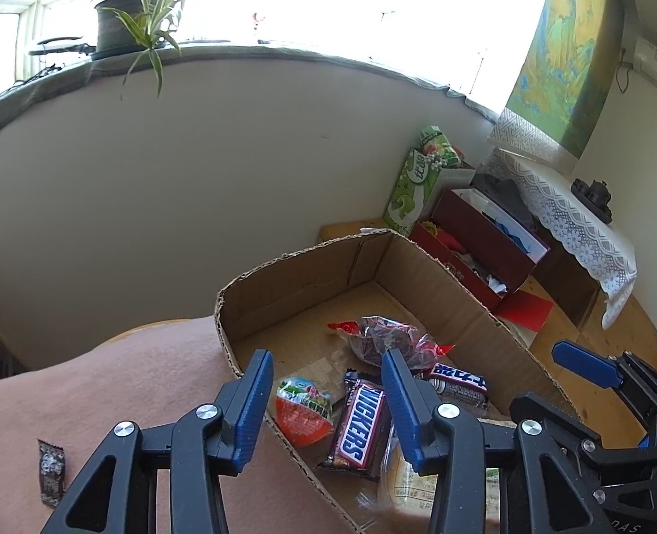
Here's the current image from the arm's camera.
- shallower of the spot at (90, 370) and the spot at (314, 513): The spot at (314, 513).
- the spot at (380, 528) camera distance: 12.3 centimetres.
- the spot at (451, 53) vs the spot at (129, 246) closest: The spot at (129, 246).
